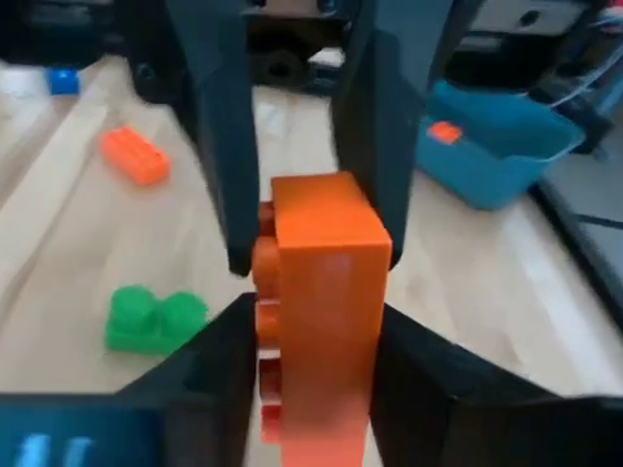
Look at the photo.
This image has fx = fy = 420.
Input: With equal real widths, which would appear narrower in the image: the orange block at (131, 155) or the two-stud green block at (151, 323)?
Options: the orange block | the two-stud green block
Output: the orange block
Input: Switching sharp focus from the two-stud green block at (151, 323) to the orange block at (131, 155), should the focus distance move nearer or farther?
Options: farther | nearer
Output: farther
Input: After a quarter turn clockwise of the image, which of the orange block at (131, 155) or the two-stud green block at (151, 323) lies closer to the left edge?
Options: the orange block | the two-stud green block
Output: the two-stud green block
